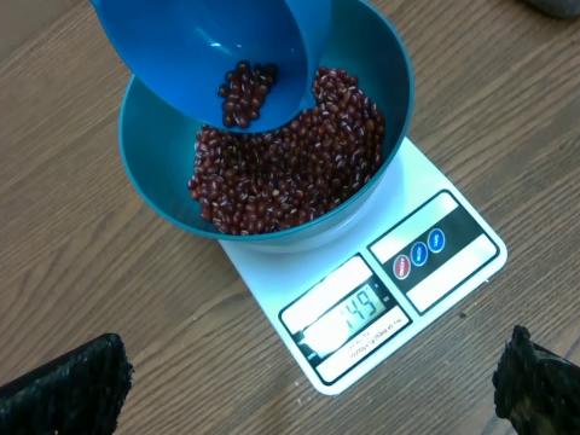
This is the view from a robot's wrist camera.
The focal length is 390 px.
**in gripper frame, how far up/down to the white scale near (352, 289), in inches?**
In the tool frame, the vertical correction needed to align with the white scale near (352, 289) is 3.2 inches down.

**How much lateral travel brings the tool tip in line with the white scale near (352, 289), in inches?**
The TCP must translate sideways to align with the white scale near (352, 289), by 0.8 inches to the right.

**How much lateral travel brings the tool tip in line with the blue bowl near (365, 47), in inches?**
The TCP must translate sideways to align with the blue bowl near (365, 47), by 1.1 inches to the right.

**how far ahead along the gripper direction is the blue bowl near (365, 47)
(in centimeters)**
The remaining forward travel before the fingers are even with the blue bowl near (365, 47) is 19.9 centimeters.

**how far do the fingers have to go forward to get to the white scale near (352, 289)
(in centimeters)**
The forward offset of the white scale near (352, 289) from the gripper's fingertips along the approach axis is 13.8 centimeters.

